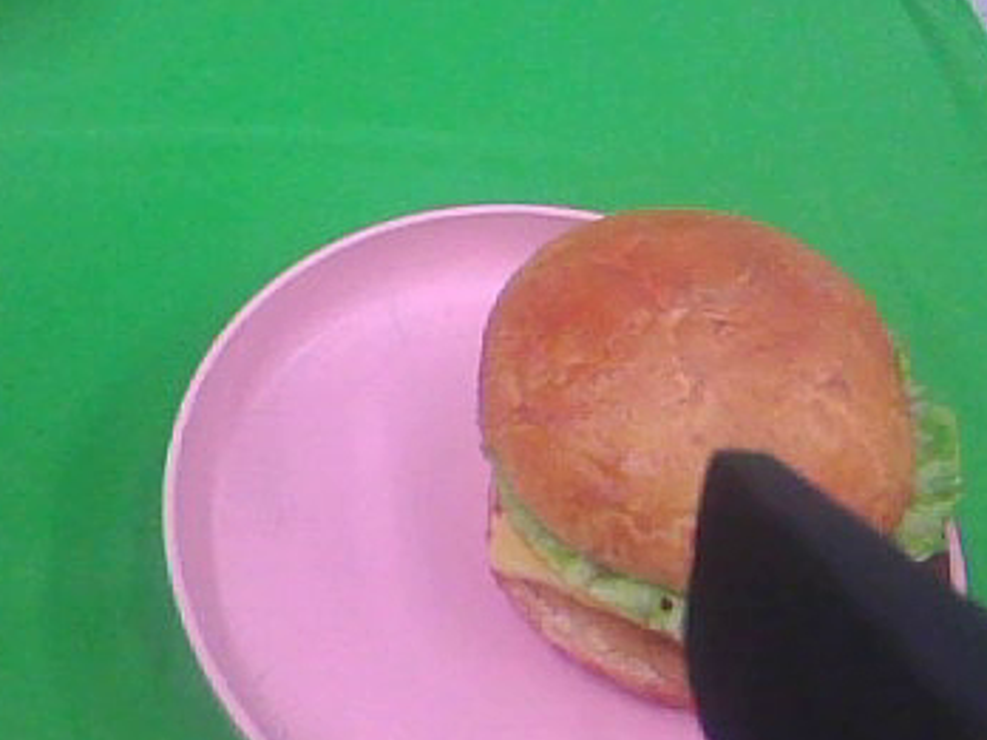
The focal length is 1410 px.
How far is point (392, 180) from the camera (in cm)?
50.7
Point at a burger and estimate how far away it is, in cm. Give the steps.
Position in the image: (682, 389)
Opposite edges: (488, 548), (883, 320)
Size in the image = √((883 - 488)² + (548 - 320)²) = 456 px
True size ≈ 11.2 cm
Distance from the camera = focal length × true size / size in the image = 1410 × 11.2 / 456 = 34.6 cm
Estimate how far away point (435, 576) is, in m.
0.384
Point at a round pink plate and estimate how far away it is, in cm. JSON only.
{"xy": [324, 531], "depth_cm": 39.3}
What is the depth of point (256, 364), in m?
0.424
